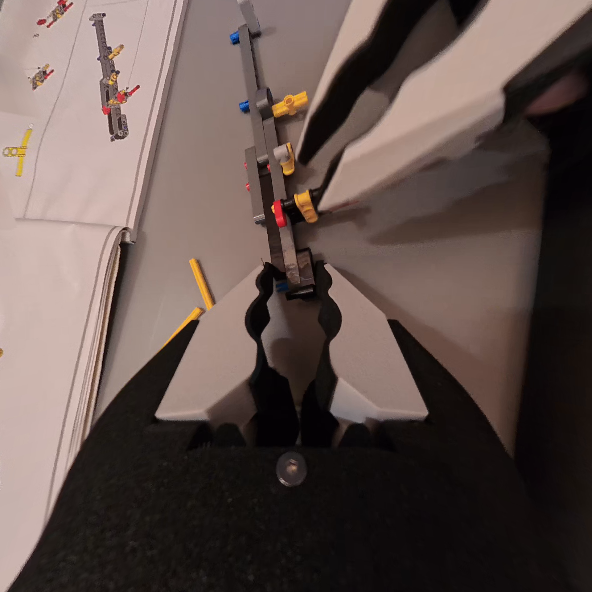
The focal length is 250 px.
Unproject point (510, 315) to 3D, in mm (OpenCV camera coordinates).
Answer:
(114, 10, 132)

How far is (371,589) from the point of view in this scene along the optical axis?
37mm

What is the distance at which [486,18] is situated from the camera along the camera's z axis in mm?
62

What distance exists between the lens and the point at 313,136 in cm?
11.0

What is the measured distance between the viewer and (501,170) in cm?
14.5

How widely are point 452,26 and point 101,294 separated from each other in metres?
0.218

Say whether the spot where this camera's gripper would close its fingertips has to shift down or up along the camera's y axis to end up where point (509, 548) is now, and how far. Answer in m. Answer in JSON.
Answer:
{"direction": "down", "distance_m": 0.056}

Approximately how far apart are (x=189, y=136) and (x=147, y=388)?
0.617 ft

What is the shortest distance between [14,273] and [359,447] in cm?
24.4

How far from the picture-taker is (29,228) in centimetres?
17.4

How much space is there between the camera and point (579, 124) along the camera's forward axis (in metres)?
0.129

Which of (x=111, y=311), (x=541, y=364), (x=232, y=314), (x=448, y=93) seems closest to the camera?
(x=448, y=93)

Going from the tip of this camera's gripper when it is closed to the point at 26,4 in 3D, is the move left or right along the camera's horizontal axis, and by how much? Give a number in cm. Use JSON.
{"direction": "left", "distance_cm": 25.3}

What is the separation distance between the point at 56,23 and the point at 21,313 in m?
0.262

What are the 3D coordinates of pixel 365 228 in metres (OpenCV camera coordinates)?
(0.042, -0.041, 0.152)

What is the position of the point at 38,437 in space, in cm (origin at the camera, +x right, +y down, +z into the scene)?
(-16.5, 9.0, 15.9)

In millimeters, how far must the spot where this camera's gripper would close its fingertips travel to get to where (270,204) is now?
45

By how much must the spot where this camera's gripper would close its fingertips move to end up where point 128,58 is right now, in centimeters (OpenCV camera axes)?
(-13.7, -17.9, 4.9)

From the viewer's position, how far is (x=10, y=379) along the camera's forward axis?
0.167m

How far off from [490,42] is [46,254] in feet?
0.808

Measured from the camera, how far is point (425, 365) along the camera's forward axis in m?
0.077

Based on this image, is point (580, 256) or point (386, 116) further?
point (580, 256)

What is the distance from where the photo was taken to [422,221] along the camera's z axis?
14.8 cm

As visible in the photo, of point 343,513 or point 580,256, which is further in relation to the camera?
point 580,256

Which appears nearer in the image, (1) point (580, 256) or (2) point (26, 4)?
(1) point (580, 256)

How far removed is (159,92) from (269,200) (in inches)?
5.35

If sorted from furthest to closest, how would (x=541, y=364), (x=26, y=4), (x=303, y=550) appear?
(x=26, y=4) > (x=541, y=364) > (x=303, y=550)
